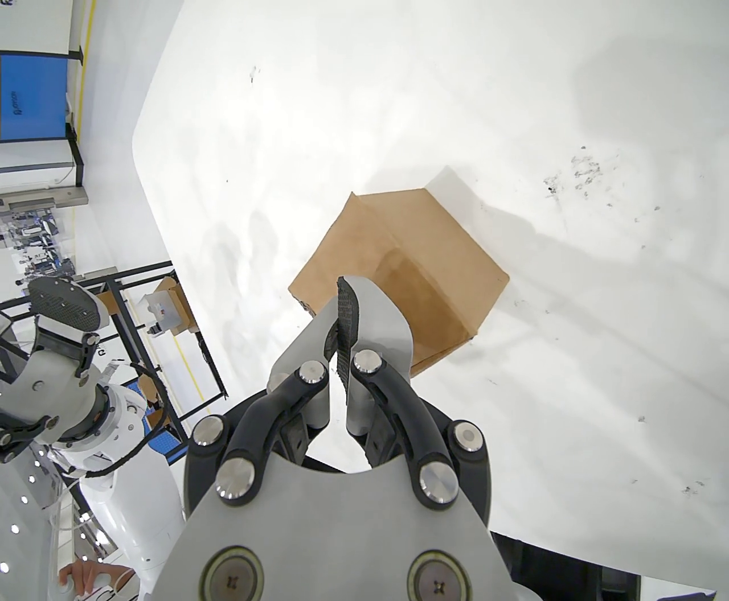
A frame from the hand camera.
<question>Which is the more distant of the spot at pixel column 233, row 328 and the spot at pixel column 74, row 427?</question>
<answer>The spot at pixel column 233, row 328</answer>
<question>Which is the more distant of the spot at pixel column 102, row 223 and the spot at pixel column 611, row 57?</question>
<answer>The spot at pixel column 102, row 223</answer>
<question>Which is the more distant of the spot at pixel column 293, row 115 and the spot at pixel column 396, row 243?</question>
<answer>The spot at pixel column 293, row 115</answer>
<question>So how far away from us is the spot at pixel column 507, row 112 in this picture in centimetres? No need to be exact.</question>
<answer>About 13 cm</answer>
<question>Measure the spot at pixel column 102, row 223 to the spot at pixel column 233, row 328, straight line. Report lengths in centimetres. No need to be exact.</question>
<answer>About 446 cm</answer>
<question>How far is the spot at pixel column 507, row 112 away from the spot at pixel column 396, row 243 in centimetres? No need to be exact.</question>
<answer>About 10 cm</answer>
